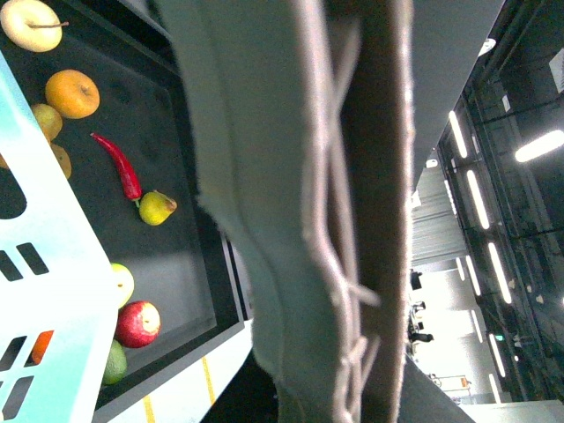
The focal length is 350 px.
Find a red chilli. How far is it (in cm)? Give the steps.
Location: (129, 182)
Edges: (103, 136), (138, 198)
Apparent span = √((138 − 103)² + (198 − 136)²) = 71 px
Actual span ≈ 13.8 cm
Depth = focal length × actual span / apparent span = 350 × 13.8 / 71 = 68.0 cm
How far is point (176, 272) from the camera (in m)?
0.816
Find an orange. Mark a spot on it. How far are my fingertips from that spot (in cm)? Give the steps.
Where the fingertips would meet: pixel (312, 290), depth ≈ 10.2 cm
Orange: pixel (71, 92), depth ≈ 58.5 cm
Forward = object depth − fingertip depth = 58.5 − 10.2 = 48.3 cm
Right of the fingertips ≈ -36.1 cm
Down from the fingertips ≈ -22.8 cm
Total distance = √(forward² + right² + down²) = √(48.3² + (-36.1)² + (-22.8)²) = 64.5 cm
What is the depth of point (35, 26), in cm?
55.2
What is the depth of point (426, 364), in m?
0.075
